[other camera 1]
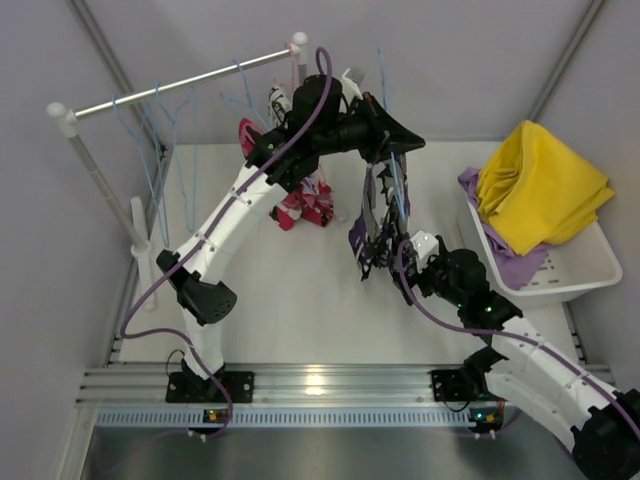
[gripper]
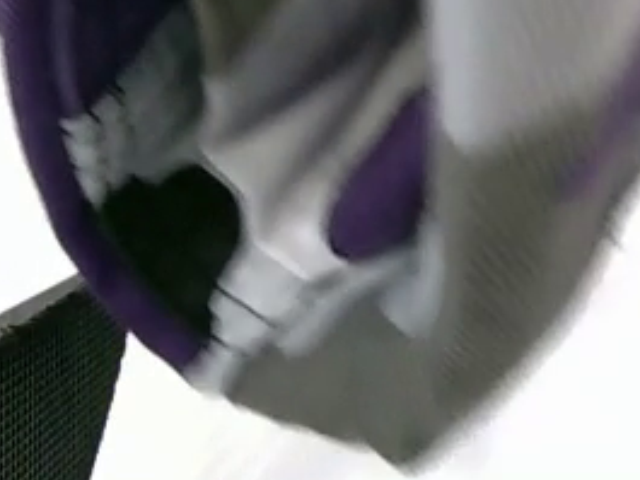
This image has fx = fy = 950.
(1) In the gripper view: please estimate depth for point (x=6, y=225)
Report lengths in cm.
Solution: ~24.9 cm
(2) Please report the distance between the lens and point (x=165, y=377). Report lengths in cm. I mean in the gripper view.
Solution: ~24.6 cm
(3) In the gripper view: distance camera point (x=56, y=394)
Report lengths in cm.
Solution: ~12.9 cm
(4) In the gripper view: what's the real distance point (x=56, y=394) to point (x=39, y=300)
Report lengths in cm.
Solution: ~1.2 cm
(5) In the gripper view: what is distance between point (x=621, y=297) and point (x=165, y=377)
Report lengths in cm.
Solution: ~12.2 cm
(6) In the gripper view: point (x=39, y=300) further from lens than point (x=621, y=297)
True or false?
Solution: false
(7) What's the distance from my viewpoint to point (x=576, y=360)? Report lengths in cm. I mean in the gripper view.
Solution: ~25.2 cm
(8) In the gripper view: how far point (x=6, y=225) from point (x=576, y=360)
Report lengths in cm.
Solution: ~15.2 cm
